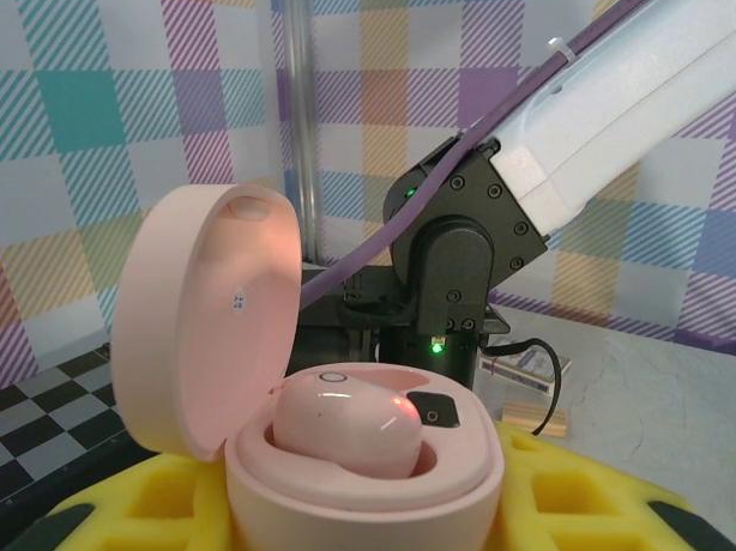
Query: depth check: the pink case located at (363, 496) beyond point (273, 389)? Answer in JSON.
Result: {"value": false}
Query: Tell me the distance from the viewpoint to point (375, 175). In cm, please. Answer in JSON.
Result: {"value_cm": 85.0}
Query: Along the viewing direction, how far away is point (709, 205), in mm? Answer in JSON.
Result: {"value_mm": 608}
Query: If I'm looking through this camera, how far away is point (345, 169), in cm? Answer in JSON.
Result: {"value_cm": 87.7}
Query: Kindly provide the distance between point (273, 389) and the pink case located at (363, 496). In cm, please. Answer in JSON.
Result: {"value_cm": 3.9}
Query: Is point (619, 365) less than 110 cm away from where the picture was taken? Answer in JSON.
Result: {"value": true}
